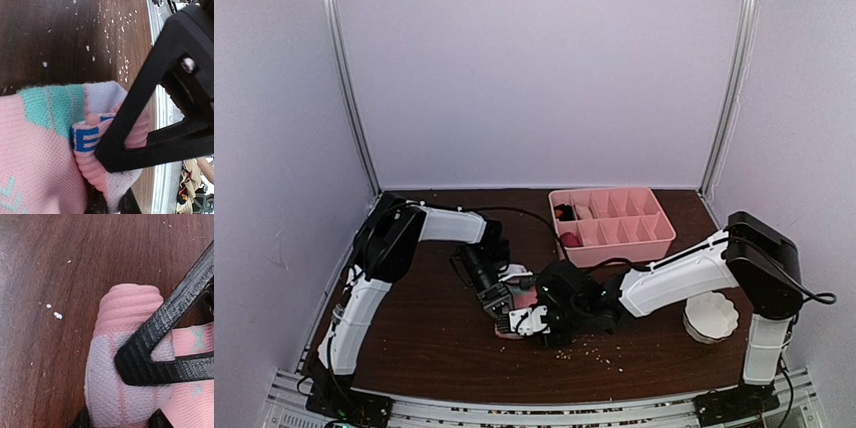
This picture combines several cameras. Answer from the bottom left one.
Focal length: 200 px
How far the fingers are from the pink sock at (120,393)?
The pink sock at (120,393) is 26 mm away.

